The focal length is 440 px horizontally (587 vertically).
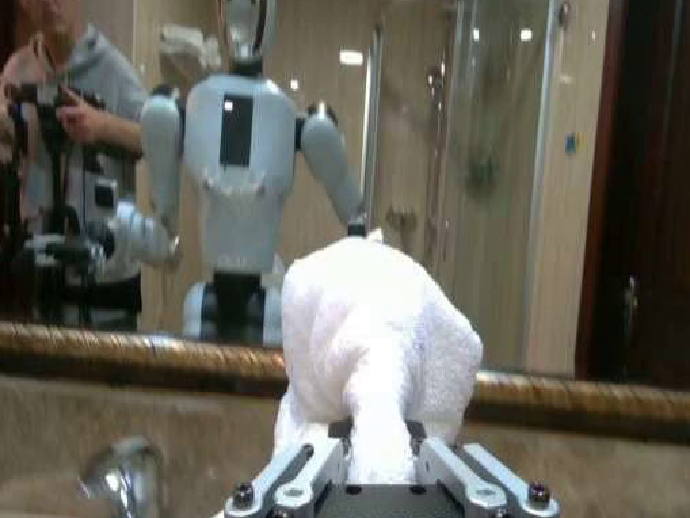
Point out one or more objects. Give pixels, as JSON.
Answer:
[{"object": "mirror", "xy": [526, 162]}]

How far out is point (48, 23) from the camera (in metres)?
1.371

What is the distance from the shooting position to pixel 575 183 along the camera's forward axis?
161.3 centimetres

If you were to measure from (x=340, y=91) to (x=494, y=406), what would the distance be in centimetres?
232.3

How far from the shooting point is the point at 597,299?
4.556 feet

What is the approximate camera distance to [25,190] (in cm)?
140.6

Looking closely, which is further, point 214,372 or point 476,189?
point 476,189

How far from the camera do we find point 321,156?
1.099 m

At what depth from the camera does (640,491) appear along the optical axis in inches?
16.67

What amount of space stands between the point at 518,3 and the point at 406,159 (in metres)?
0.842

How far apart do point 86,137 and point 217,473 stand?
1.143m

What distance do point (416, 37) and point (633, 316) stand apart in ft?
5.649

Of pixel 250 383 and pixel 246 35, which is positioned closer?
pixel 250 383

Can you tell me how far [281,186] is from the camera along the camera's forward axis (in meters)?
1.064

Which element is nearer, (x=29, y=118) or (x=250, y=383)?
(x=250, y=383)

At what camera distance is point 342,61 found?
8.480 feet

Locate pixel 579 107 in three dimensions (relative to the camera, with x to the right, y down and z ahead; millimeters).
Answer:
(886, -425, 1648)

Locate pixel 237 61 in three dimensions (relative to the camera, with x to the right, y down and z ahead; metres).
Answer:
(-0.246, -0.344, 1.052)
